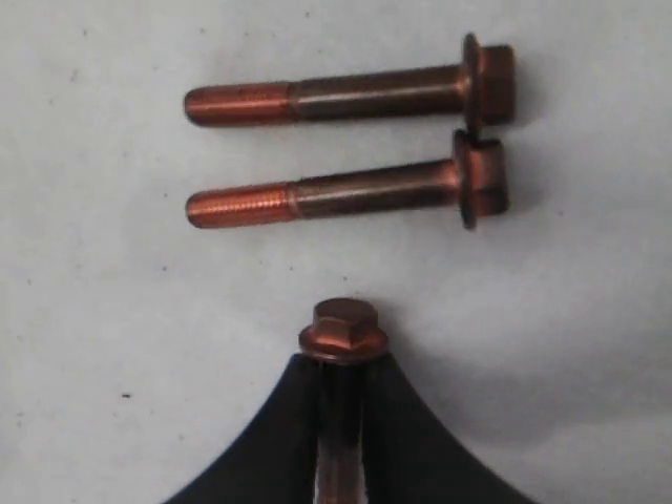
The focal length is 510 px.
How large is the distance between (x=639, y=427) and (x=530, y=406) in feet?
0.07

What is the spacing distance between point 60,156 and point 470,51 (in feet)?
0.34

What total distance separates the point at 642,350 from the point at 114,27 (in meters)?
0.14

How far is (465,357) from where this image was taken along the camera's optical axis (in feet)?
0.39

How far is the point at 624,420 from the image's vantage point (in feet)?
0.37

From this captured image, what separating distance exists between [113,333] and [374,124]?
86 millimetres

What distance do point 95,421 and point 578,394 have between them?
0.399 feet

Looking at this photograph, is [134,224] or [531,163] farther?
[134,224]

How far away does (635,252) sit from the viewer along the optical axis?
0.11m

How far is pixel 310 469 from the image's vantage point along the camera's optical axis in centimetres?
8.6

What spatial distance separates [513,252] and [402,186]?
0.03 meters

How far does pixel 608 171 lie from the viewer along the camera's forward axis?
108mm

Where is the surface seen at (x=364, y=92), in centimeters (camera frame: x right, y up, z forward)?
(0.3, 2.8, 10.6)

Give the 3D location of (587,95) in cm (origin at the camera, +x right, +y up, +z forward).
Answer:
(4.9, 2.7, 10.7)

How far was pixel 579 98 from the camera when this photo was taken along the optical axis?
0.11m

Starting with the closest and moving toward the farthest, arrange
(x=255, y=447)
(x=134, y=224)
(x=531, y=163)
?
(x=255, y=447), (x=531, y=163), (x=134, y=224)

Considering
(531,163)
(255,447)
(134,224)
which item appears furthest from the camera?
(134,224)

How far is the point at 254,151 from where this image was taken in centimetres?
12.3

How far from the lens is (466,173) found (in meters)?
0.10

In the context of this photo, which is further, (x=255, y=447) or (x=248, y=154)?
(x=248, y=154)

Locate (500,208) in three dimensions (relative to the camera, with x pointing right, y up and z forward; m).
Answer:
(0.030, 0.004, 0.101)

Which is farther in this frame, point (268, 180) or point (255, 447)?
point (268, 180)

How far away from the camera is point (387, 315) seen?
0.395 feet
